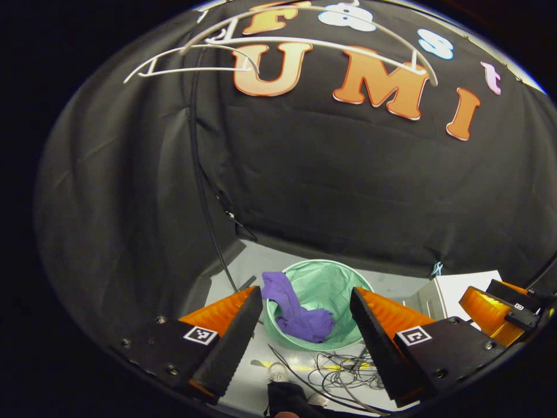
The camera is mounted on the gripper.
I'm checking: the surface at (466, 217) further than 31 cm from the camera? Yes
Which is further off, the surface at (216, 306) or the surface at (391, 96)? The surface at (391, 96)
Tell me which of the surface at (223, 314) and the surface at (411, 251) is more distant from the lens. The surface at (411, 251)
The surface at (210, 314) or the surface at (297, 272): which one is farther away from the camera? The surface at (297, 272)
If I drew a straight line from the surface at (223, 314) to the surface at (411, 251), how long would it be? About 119.6 cm
